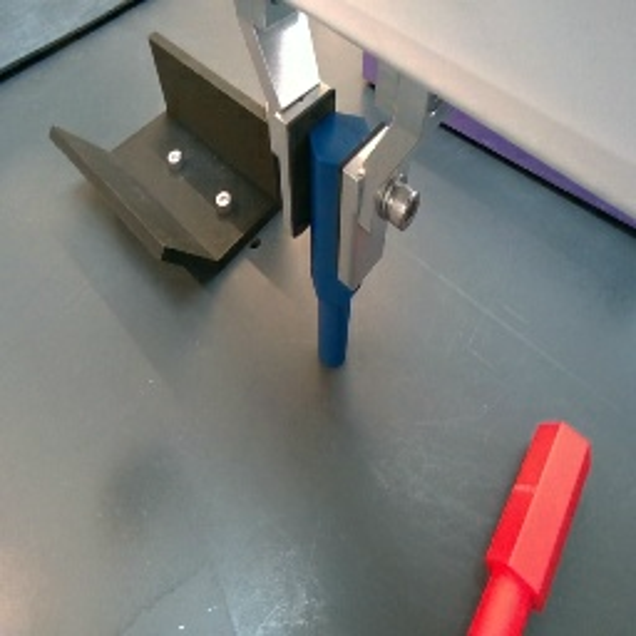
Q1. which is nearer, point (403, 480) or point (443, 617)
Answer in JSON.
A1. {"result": "point (443, 617)"}

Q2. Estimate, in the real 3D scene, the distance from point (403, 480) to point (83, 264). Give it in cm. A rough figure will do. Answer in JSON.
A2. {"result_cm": 21}

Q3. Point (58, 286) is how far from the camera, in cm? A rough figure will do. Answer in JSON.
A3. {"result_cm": 23}

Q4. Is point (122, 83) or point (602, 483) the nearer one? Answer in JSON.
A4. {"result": "point (602, 483)"}

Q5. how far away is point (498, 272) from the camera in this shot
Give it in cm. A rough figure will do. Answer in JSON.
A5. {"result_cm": 23}

